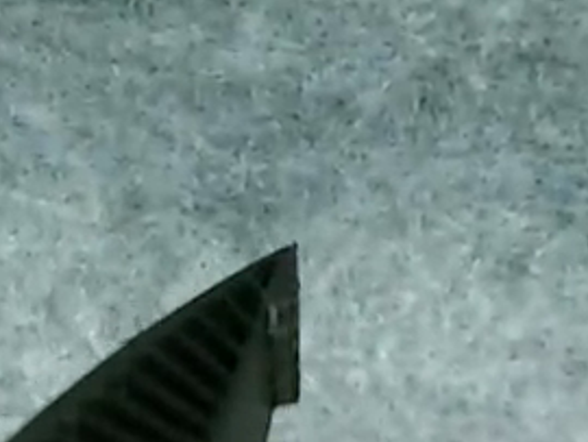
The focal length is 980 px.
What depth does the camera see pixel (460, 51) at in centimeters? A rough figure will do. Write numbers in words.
thirteen centimetres
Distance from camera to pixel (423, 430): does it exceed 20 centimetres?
no
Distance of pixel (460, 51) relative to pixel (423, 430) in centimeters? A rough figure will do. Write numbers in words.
five centimetres
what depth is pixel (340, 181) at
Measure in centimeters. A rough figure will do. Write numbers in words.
thirteen centimetres
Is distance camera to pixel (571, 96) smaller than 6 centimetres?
no
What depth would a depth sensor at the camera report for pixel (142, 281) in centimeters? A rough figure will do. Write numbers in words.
fourteen centimetres
